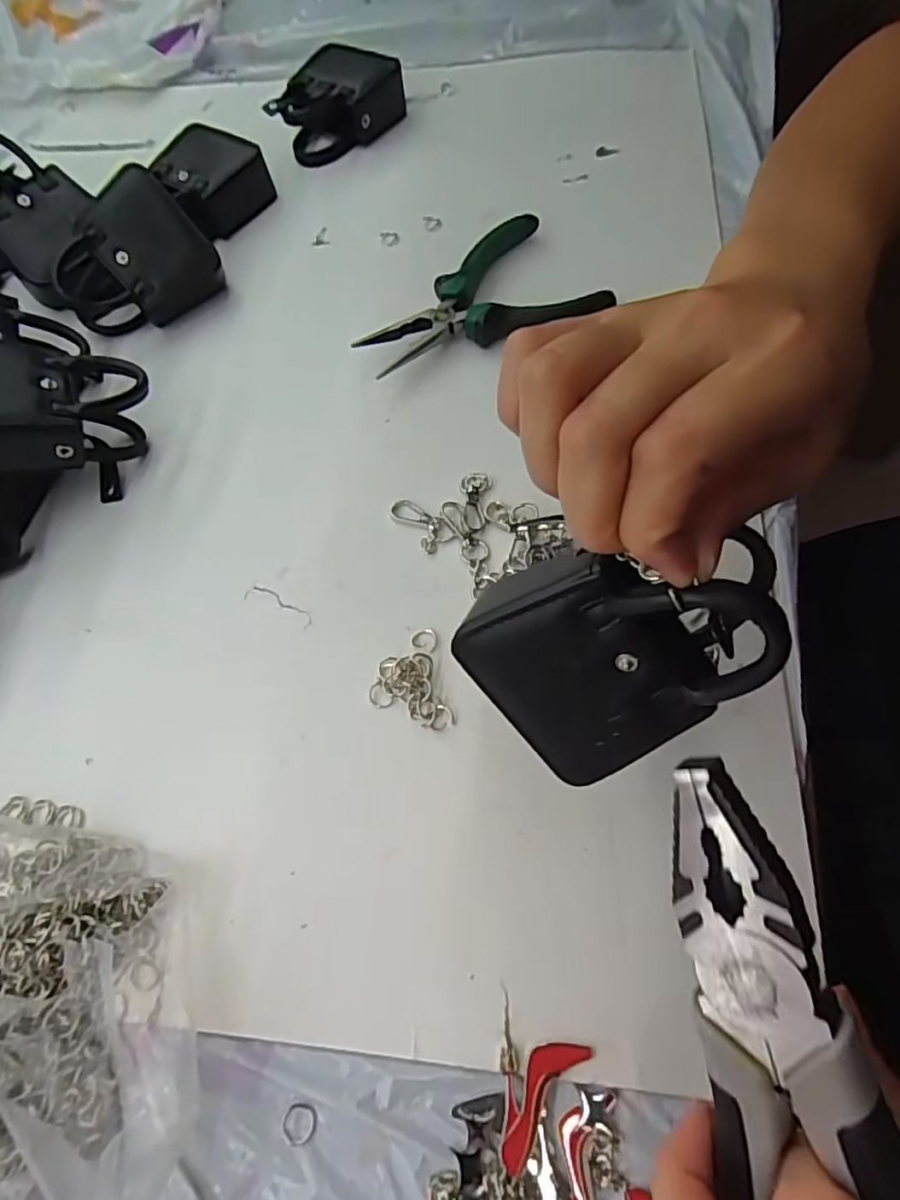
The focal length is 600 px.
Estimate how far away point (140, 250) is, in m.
0.384
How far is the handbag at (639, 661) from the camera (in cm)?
20.1
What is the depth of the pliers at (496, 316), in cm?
38.3
